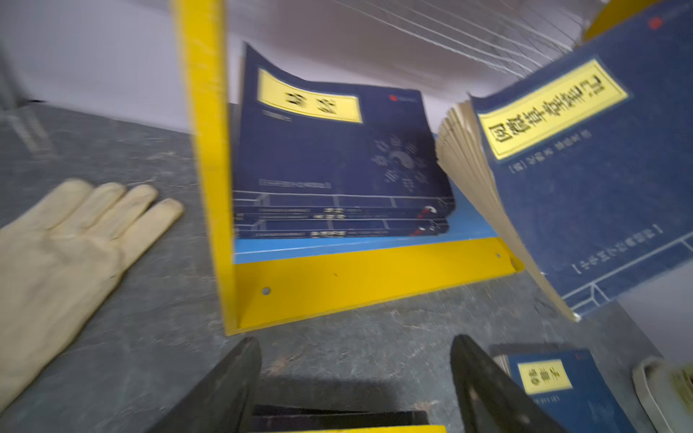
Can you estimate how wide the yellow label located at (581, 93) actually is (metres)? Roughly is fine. I'd estimate 0.03 metres.
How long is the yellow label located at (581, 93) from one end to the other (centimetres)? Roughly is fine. It comes to about 9 centimetres.
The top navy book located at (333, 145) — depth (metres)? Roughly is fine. I'd estimate 0.21 metres.
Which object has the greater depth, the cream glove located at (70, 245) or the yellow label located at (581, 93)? the cream glove
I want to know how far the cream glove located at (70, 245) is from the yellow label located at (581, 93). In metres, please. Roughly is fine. Looks like 0.48 metres.
